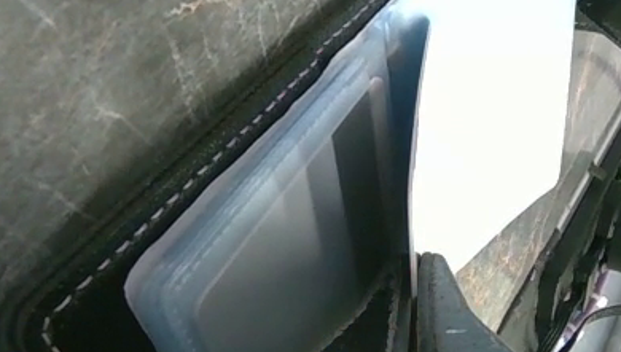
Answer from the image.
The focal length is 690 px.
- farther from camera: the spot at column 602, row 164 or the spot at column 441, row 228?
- The spot at column 602, row 164 is further away.
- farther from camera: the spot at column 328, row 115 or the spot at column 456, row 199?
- The spot at column 456, row 199 is further away.
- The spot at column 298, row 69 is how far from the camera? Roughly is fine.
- Depth: 0.11 m.
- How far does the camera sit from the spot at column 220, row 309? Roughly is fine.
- Estimated at 0.10 m.
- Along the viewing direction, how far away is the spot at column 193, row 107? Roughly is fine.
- 0.10 m, roughly.
